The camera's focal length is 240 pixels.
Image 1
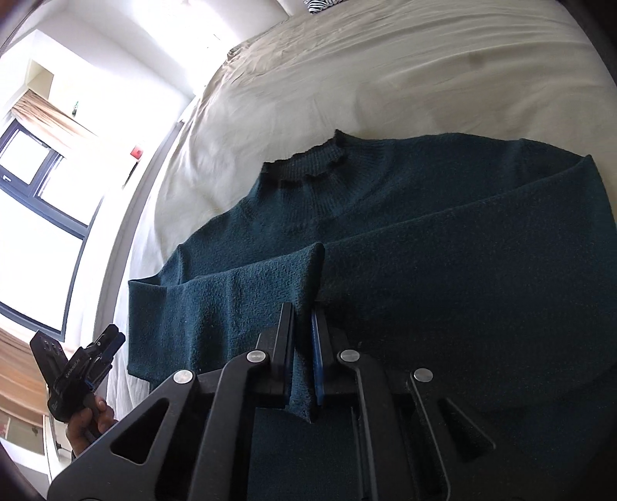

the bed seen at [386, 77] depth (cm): 21.6
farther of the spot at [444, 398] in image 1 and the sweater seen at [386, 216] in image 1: sweater seen at [386, 216] in image 1
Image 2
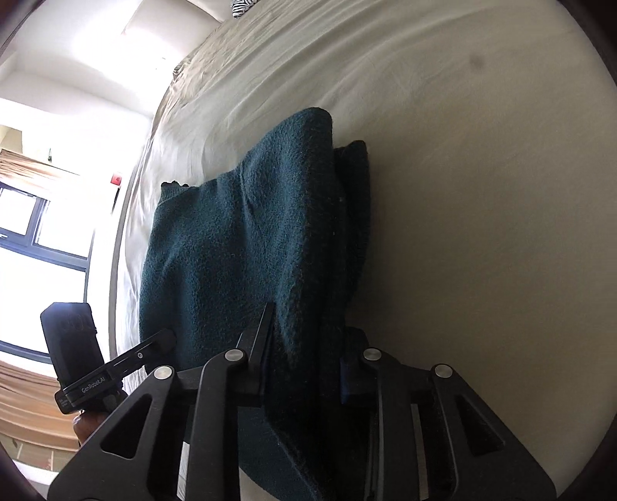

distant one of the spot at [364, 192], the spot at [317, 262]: spot at [364, 192]
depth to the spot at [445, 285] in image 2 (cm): 10.0
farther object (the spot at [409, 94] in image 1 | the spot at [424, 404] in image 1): spot at [409, 94] in image 1
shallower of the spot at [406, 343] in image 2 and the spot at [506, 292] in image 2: spot at [506, 292] in image 2
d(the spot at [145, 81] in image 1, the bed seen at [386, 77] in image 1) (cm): 215.1
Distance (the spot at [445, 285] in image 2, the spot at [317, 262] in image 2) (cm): 6.5
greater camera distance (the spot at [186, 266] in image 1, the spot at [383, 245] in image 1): spot at [186, 266] in image 1
